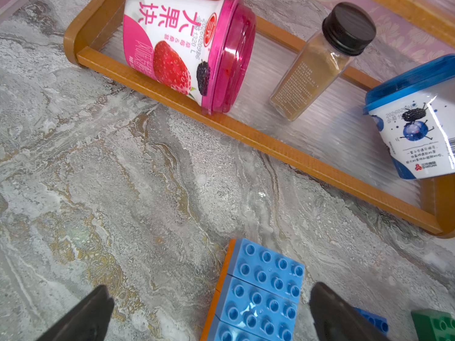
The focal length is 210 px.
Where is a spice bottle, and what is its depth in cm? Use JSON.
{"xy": [347, 33], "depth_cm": 16.7}
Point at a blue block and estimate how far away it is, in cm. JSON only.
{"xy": [257, 265], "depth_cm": 18.0}
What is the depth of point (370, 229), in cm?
26.3
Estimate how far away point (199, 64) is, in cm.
17.8
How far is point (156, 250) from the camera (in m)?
0.20
